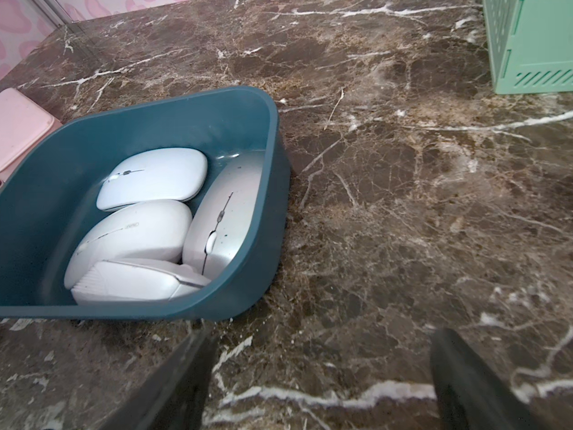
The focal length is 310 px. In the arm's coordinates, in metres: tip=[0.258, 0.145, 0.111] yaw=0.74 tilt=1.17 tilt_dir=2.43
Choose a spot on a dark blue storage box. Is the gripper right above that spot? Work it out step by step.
Dark blue storage box: at (26, 208)
Going straight down, the gripper lands at: (366, 390)
Error right in the image: about -0.282 m
Error up in the image: about 0.124 m
Image right, in the arm's axes = (cos(yaw), sin(yaw)) = (cos(0.74), sin(0.74)) = (0.738, 0.674)
Image up, in the arm's axes = (-sin(yaw), cos(yaw)) = (-0.674, 0.738)
Move = error right * image right + error up * image up = -0.282 * (0.738, 0.674) + 0.124 * (-0.674, 0.738) = (-0.292, -0.099) m
New position = tip + move = (0.258, 0.145) + (-0.292, -0.099) = (-0.034, 0.046) m
Length of the move = sqrt((-0.292)^2 + (-0.099)^2) = 0.308 m
Lined up (within 0.02 m)? 0.308 >= 0.02, so no
